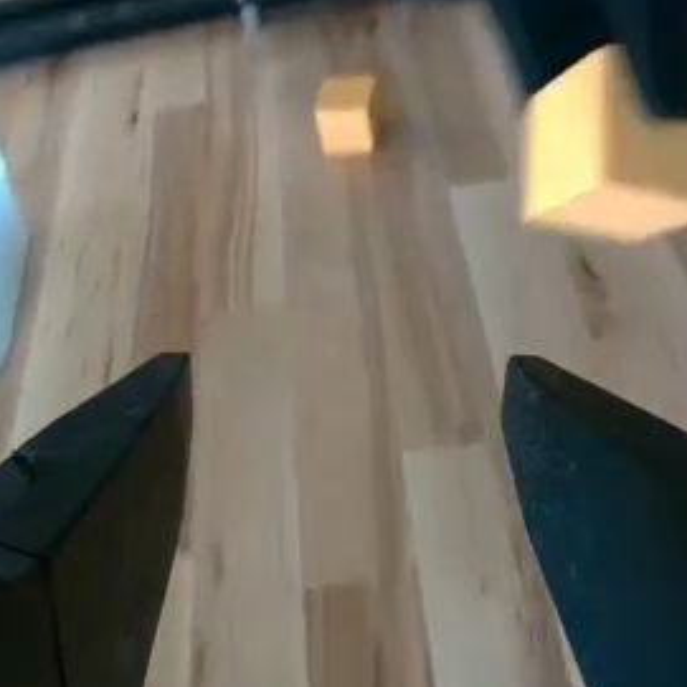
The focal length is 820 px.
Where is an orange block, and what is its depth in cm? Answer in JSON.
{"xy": [622, 168], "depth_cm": 17.5}
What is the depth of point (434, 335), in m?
0.37
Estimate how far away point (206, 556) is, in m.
0.33
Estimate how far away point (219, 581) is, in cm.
31.8
